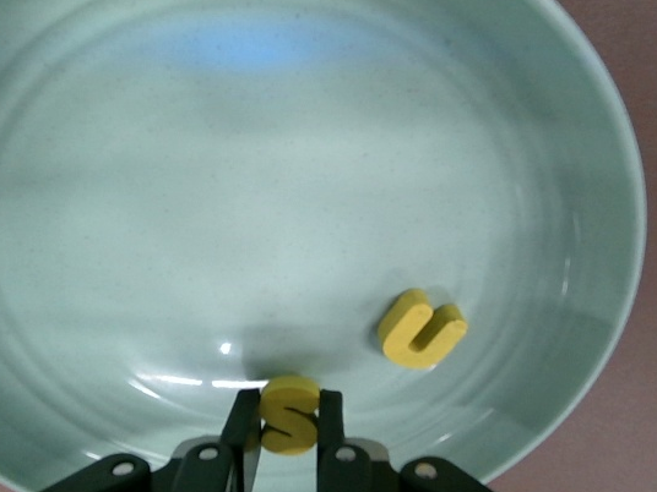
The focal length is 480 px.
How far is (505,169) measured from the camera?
0.128 metres

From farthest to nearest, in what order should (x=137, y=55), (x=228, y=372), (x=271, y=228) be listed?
(x=228, y=372) → (x=271, y=228) → (x=137, y=55)

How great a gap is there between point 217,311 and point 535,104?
4.21 inches

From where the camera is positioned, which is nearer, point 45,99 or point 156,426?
point 45,99

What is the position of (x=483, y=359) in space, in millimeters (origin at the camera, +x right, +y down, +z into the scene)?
(52, 38, 161)

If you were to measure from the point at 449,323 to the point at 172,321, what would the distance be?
88 millimetres

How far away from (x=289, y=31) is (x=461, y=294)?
0.305 ft

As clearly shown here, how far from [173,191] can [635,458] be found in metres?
0.217

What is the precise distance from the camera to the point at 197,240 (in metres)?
0.135

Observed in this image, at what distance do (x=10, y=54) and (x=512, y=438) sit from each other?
7.06 inches

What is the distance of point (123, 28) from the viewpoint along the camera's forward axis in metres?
0.106

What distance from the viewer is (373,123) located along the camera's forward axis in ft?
0.399

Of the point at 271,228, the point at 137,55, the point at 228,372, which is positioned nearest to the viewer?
the point at 137,55

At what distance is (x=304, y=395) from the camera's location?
0.487 ft

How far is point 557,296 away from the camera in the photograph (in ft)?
0.464

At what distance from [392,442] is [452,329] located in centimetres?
5.8

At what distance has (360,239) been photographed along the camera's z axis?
13.9cm

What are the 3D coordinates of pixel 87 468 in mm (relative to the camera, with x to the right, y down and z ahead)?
(-56, 52, 109)

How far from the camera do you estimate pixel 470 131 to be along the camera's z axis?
123mm

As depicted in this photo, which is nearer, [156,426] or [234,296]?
[234,296]

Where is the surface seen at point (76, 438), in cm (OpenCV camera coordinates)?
(-8.9, 6.8, 16.4)

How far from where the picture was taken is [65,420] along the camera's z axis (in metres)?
0.161

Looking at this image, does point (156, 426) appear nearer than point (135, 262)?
No
